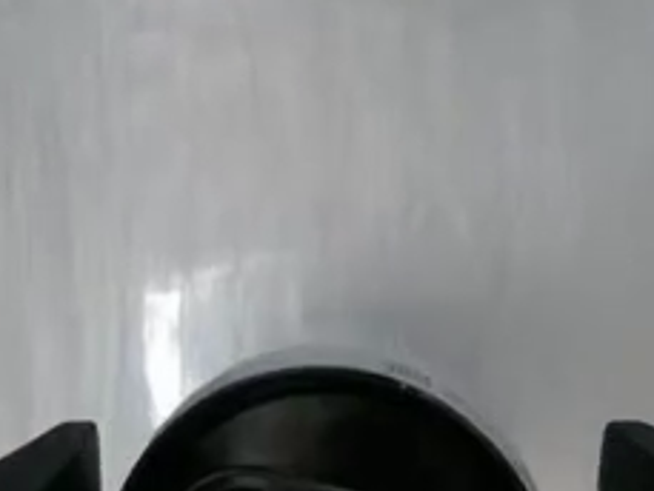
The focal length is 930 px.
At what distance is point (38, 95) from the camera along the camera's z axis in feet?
0.903

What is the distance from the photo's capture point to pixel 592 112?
0.269 m

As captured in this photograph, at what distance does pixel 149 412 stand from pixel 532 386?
0.114m

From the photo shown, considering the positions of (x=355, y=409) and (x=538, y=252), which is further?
(x=538, y=252)

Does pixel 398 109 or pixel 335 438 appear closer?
pixel 335 438

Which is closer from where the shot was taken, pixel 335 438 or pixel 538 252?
pixel 335 438

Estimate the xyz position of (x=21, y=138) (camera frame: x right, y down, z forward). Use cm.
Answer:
(-9.2, -3.2, 27.5)

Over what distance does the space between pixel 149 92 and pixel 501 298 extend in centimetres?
11.9

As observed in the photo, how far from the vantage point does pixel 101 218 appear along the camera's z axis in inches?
10.80

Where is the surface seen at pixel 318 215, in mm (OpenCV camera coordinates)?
(-3, -8, 273)

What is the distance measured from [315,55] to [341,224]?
1.94 inches

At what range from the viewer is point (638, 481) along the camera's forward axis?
0.098 m

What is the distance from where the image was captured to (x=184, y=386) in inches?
10.90

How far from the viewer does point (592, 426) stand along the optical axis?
271 mm

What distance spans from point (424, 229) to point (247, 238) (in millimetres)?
52

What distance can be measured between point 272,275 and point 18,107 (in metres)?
0.092

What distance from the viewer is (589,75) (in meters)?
0.269

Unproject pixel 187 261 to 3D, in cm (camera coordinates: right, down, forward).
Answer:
(-4.2, 0.5, 27.4)

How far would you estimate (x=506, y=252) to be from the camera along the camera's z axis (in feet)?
0.894

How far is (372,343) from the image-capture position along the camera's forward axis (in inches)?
10.94

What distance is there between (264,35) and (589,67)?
93 mm
